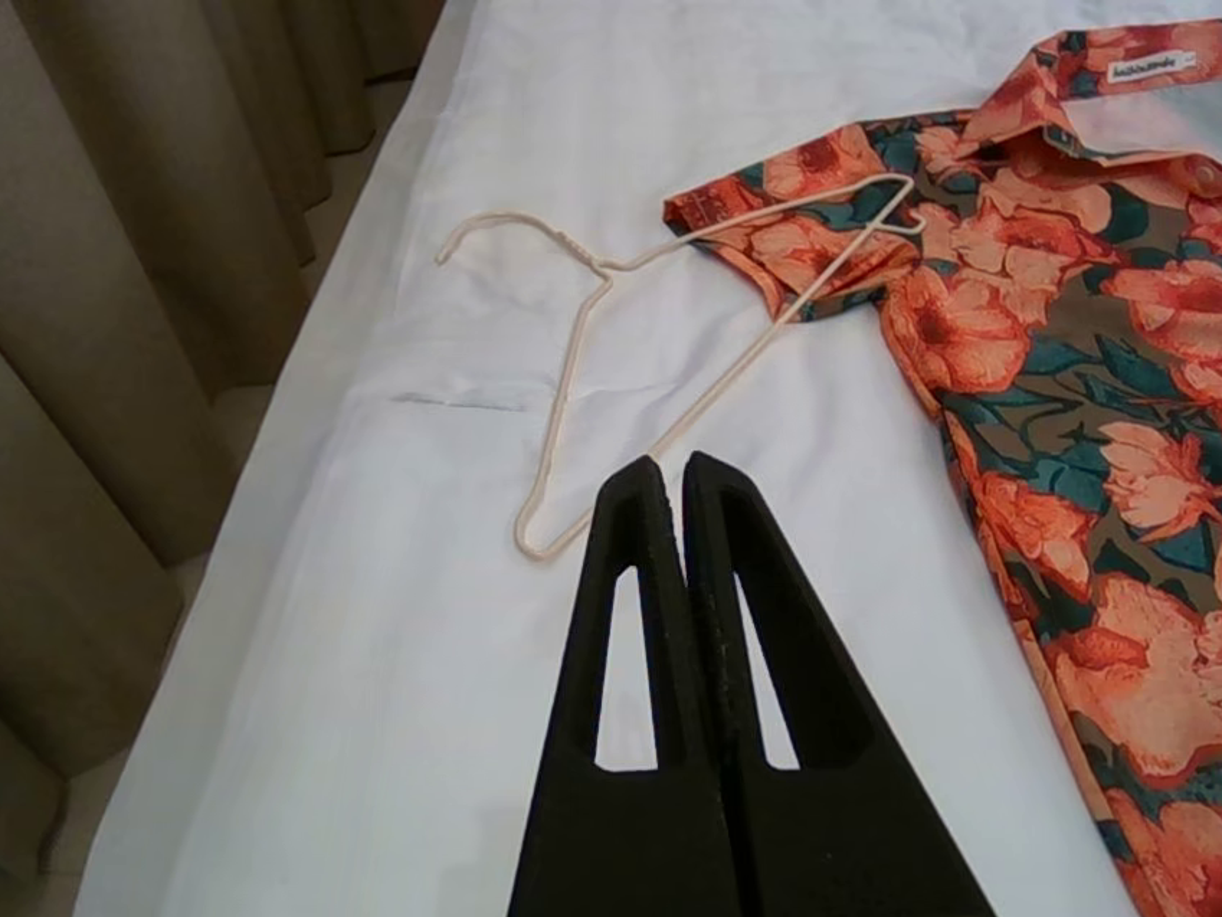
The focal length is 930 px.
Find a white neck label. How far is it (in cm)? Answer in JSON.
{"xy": [1162, 62], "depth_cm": 67.8}
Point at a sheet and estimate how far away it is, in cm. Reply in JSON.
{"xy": [305, 851], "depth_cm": 30.7}
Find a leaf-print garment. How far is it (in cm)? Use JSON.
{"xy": [1188, 300], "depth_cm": 51.5}
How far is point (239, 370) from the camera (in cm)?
141.7
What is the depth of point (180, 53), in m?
1.085
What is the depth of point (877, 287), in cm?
53.2
